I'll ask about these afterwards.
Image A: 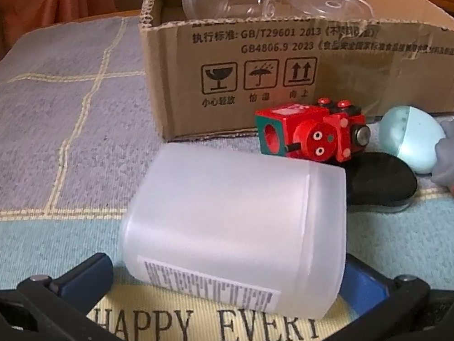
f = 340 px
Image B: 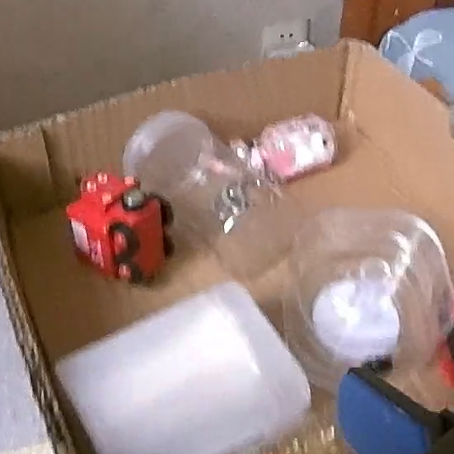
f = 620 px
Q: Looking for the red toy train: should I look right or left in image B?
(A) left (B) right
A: A
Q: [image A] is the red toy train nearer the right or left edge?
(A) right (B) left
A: A
